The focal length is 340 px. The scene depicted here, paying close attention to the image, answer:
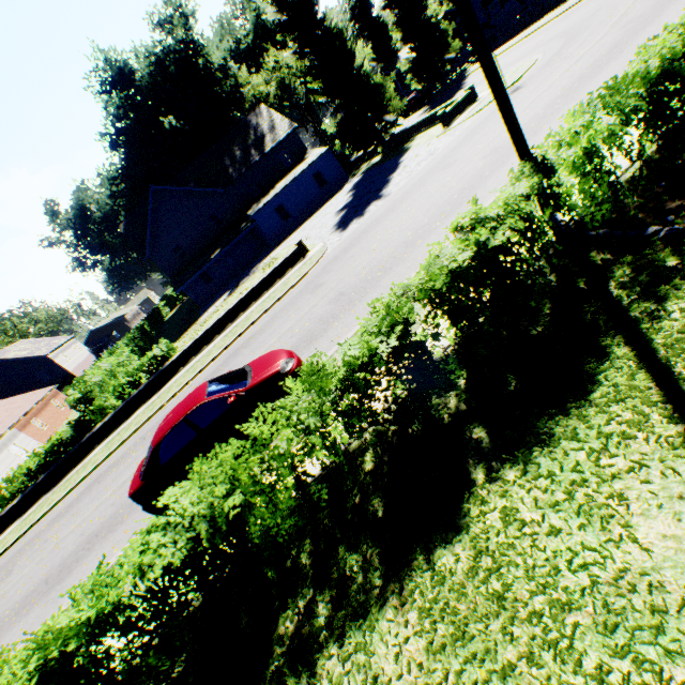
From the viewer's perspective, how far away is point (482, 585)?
340 cm

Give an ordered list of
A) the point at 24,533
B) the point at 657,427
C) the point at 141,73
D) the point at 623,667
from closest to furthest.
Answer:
the point at 623,667, the point at 657,427, the point at 24,533, the point at 141,73

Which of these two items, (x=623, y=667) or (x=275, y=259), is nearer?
(x=623, y=667)

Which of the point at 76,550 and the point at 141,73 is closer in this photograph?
the point at 76,550

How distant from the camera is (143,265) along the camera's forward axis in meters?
76.2

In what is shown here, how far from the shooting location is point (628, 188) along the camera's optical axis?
6285 millimetres

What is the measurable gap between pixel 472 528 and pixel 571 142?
542cm

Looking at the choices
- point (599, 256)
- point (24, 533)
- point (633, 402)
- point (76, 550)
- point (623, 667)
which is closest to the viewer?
point (623, 667)

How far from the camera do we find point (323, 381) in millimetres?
4477

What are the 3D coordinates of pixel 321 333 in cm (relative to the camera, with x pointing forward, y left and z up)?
(1057, 64, 28)

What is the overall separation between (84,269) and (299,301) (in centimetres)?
8039

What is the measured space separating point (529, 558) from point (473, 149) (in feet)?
51.1

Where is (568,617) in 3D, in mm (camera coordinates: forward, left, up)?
(2867, -1895, -2298)

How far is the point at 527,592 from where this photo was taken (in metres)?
3.15

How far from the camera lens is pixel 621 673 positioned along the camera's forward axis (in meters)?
2.49

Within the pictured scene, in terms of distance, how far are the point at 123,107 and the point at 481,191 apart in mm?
54938

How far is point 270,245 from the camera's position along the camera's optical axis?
36.7 meters

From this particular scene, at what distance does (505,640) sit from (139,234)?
139 ft

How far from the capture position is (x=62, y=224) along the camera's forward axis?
216ft

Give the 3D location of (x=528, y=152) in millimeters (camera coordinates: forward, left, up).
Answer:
(6555, -3554, 3636)

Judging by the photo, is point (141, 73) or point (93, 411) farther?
point (141, 73)

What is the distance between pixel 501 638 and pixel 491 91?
25.7 ft

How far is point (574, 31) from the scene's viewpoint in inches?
723
